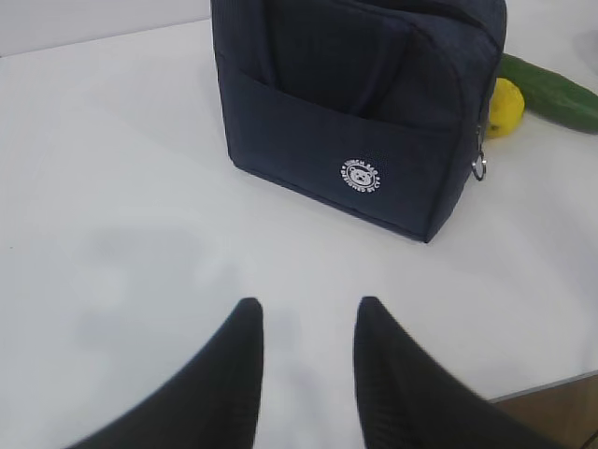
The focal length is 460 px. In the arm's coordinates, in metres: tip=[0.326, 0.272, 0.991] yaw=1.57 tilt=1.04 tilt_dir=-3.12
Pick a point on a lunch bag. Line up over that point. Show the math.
Lunch bag: pixel (355, 104)
Going straight down, the gripper lands: below the image
Offset right in the image ≈ 0.032 m
Offset up in the image ≈ 0.215 m
Image right, in the arm's axes = (cos(yaw), sin(yaw)) = (cos(1.57), sin(1.57)) = (0.001, 1.000)
Image up, in the arm's axes = (-sin(yaw), cos(yaw)) = (-1.000, 0.001)
Move = offset right × image right + offset up × image up = 0.032 × (0.001, 1.000) + 0.215 × (-1.000, 0.001) = (-0.215, 0.032) m
New position = tip + move = (0.326, 0.272) + (-0.215, 0.032) = (0.111, 0.304) m
Distance to move = √((-0.215)² + 0.032²) = 0.217 m
Already lined up (within 0.02 m)? 0.217 ≥ 0.02, so no
